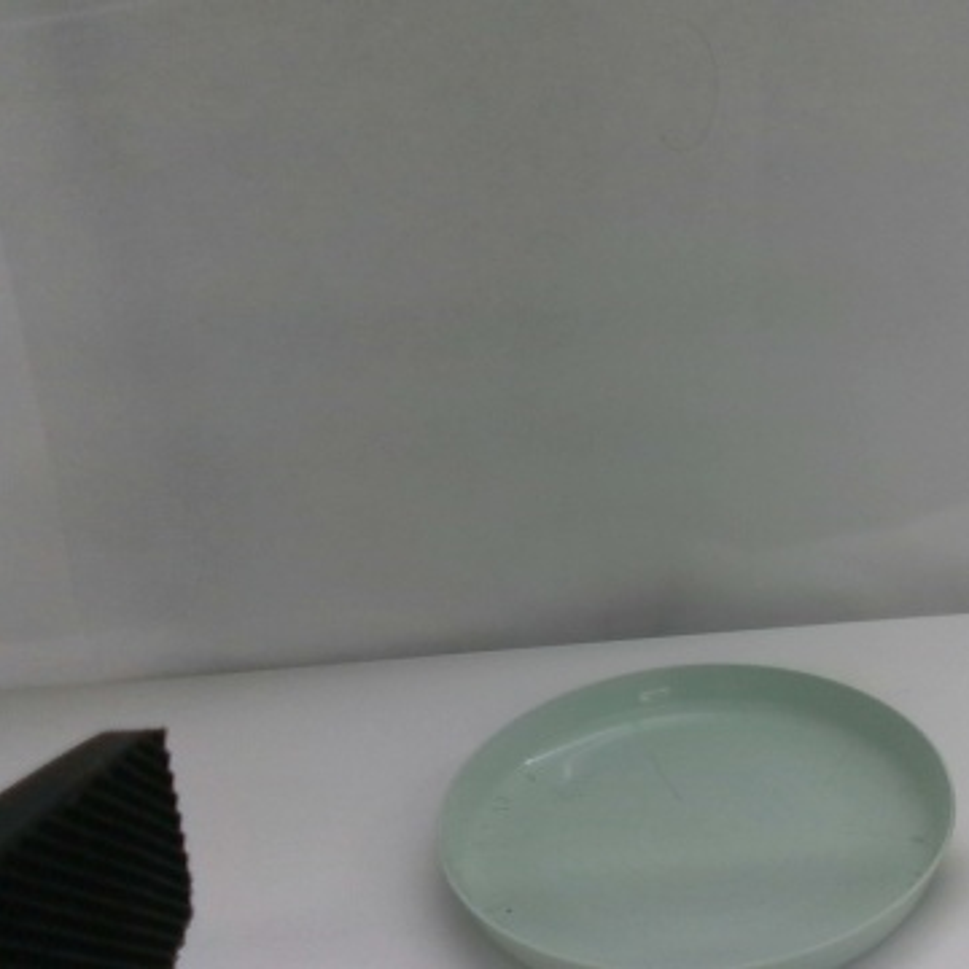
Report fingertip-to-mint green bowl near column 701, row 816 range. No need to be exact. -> about 347 millimeters
